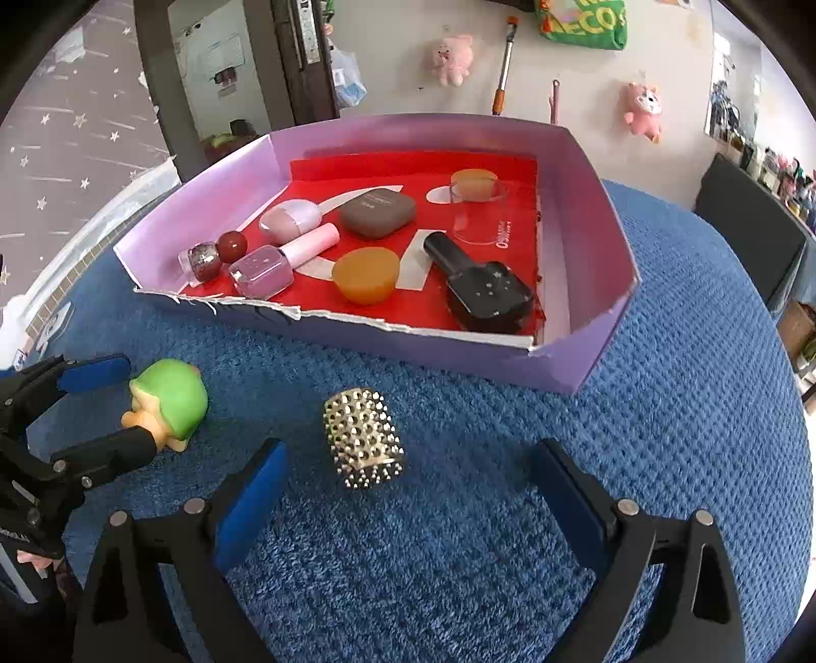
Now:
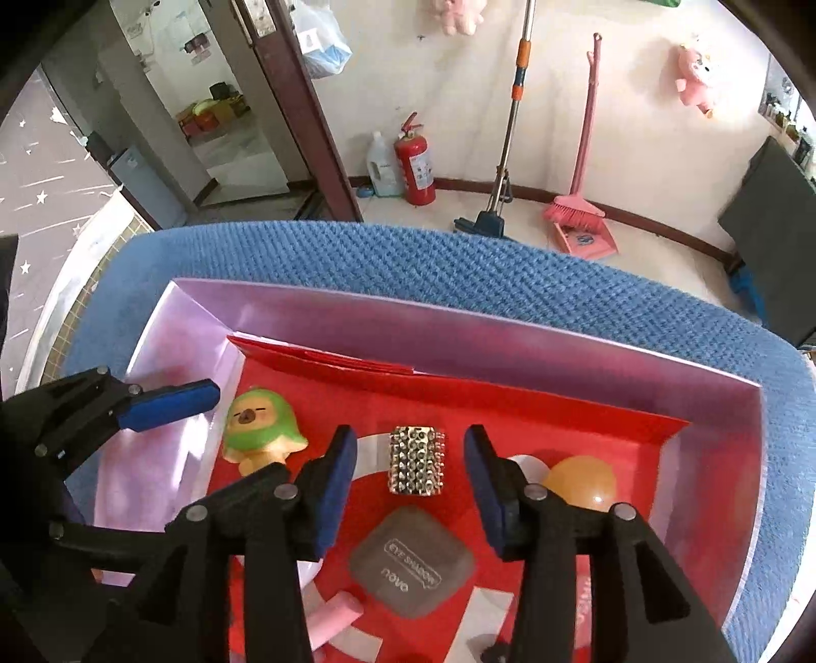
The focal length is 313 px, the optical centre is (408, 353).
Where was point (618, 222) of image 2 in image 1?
hidden
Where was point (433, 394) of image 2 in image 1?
[398, 167]
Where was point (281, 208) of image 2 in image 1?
hidden
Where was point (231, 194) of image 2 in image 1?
hidden
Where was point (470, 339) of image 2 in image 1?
[413, 125]
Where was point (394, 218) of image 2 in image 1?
hidden
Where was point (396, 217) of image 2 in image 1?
hidden
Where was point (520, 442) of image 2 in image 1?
[443, 182]
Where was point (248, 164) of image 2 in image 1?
hidden
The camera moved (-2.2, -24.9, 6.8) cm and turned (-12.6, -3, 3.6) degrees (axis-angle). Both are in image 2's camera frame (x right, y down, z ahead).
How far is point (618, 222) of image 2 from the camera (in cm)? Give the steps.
Match in image 1: hidden, so can't triangulate
Estimated depth ≈ 104.7 cm
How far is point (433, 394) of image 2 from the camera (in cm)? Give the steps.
Match in image 1: (398, 167)
Lens distortion: too large to triangulate
Estimated depth ≈ 14.8 cm
